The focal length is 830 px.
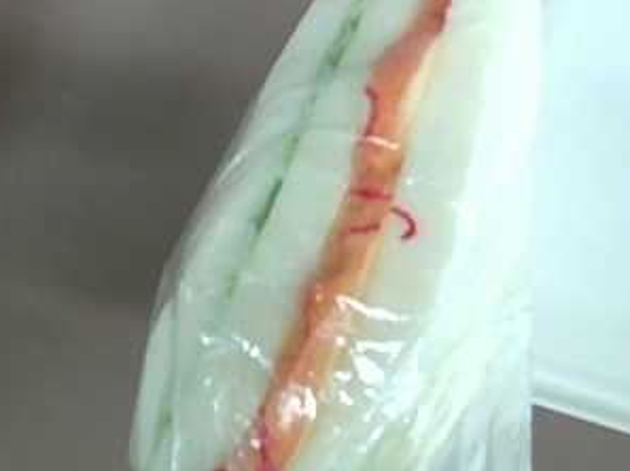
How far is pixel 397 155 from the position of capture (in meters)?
0.135

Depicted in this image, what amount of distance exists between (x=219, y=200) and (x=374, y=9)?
0.159 feet

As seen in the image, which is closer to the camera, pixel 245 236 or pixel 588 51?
pixel 245 236

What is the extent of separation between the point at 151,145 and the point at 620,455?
263 millimetres

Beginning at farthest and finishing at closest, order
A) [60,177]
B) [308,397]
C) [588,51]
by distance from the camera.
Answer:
[60,177]
[588,51]
[308,397]

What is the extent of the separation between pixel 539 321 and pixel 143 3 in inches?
9.00

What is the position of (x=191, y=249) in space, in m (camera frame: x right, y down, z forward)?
(-0.021, 0.002, 0.139)

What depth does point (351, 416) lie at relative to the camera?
0.411 ft

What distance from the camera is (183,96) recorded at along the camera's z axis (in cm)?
36.2

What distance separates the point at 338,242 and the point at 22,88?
277 mm

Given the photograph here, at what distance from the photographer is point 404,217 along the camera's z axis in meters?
0.131

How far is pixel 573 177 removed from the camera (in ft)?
1.189

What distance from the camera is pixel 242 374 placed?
0.409 ft

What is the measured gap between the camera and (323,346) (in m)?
0.125

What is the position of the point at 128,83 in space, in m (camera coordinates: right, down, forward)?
(-0.083, -0.068, 0.361)

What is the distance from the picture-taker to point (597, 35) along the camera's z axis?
345 millimetres

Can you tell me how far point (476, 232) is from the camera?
134 mm

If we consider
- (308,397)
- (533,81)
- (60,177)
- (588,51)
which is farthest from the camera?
(60,177)

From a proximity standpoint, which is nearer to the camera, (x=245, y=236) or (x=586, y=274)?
(x=245, y=236)

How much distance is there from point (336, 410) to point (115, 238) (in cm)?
27.5

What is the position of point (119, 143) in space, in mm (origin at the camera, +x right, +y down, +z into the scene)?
(-88, -42, 369)

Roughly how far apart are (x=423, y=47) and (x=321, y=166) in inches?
1.14

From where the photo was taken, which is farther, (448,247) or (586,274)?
(586,274)
